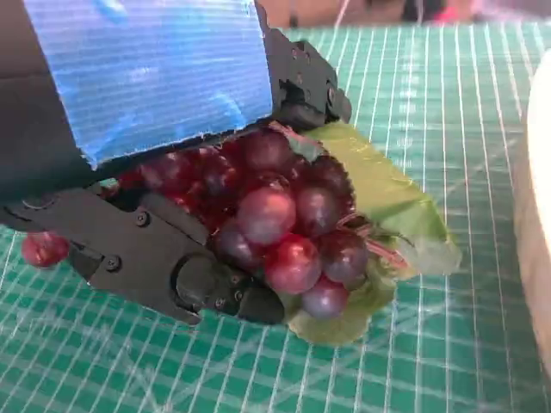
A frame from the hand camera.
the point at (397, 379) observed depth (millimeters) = 117
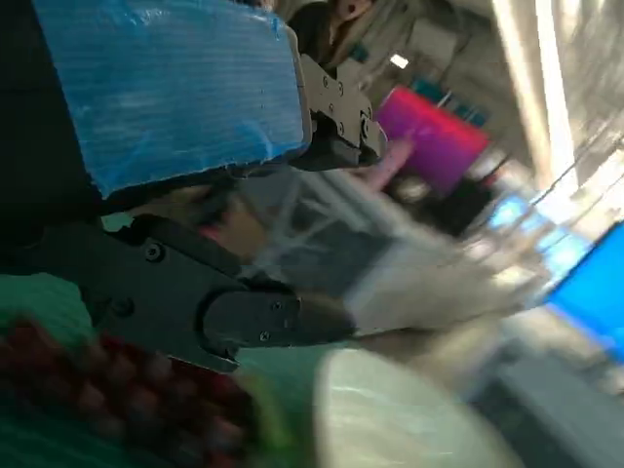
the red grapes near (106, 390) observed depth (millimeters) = 210
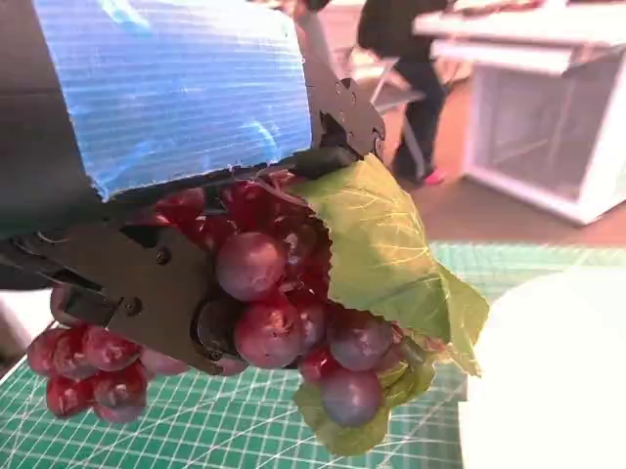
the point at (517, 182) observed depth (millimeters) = 1819
